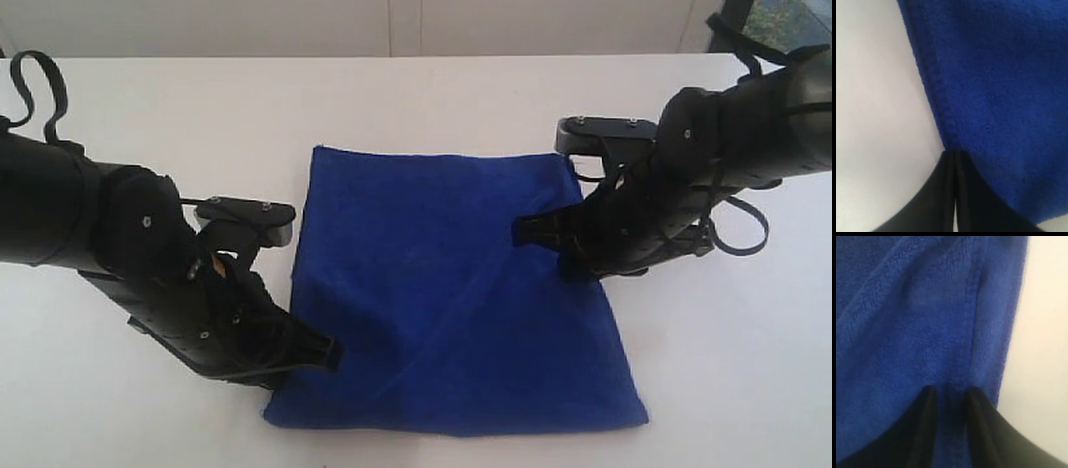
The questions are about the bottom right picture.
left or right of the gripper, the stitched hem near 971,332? right
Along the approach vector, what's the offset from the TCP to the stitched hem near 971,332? The stitched hem near 971,332 is 0.5 inches ahead.
